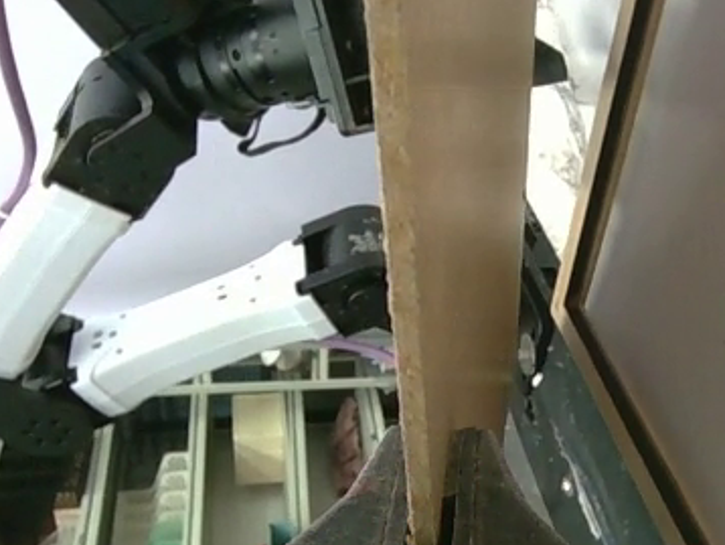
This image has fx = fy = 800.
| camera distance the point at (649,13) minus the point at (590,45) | -91 mm |
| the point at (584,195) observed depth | 416 mm |
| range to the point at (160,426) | 3022 mm |
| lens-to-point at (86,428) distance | 612 mm |
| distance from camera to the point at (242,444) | 2872 mm |
